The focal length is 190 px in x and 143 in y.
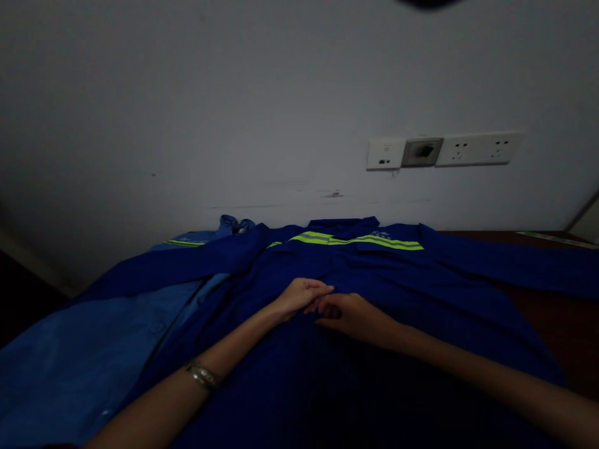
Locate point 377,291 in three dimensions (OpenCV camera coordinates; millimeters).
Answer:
(142, 160, 351)

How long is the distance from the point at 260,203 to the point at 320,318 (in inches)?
18.58

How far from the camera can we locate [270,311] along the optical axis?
304mm

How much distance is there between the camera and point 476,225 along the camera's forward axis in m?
0.55

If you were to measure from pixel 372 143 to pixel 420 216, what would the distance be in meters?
0.31

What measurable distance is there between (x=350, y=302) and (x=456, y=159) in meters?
0.52

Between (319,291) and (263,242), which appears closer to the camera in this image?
(319,291)

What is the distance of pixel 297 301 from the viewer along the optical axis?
32.0 centimetres

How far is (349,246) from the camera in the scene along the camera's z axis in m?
0.49

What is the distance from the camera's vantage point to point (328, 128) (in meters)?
0.49

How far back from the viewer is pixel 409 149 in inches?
18.53

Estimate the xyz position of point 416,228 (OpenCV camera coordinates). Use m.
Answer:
(0.351, 0.014, 0.574)

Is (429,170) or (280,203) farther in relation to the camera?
(280,203)

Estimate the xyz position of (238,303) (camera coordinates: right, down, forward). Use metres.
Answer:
(-0.113, 0.191, 0.361)

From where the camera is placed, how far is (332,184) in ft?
1.86

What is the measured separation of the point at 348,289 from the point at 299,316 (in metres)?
0.11

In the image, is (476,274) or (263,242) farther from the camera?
(263,242)

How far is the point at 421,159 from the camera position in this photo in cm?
48.2

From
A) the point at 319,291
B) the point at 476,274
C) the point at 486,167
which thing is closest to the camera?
the point at 319,291

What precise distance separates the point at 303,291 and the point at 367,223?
0.37 m

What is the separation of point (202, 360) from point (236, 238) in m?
0.39

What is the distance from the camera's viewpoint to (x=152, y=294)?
406 millimetres

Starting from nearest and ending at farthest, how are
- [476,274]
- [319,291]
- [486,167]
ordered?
1. [319,291]
2. [476,274]
3. [486,167]
